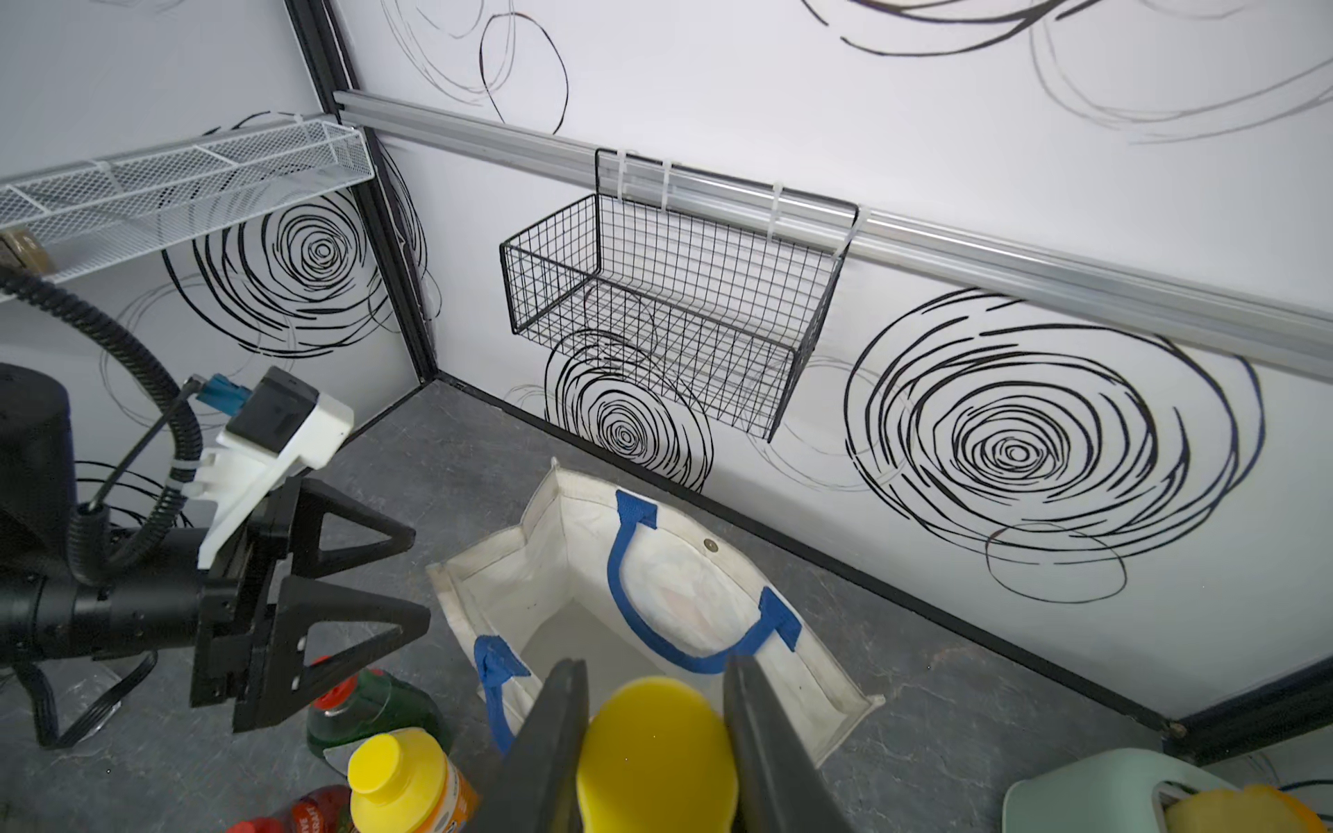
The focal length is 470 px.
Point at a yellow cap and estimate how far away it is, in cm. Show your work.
Position in the image: (655, 751)
Edge pixels: (581, 754), (732, 754)
Apparent span = 732 - 581 = 151 px
Actual span ≈ 2.6 cm
Depth = focal length × actual span / apparent span = 470 × 2.6 / 151 = 8.1 cm
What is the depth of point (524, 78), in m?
0.509
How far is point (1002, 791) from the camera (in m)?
0.473
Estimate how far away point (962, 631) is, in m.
0.604
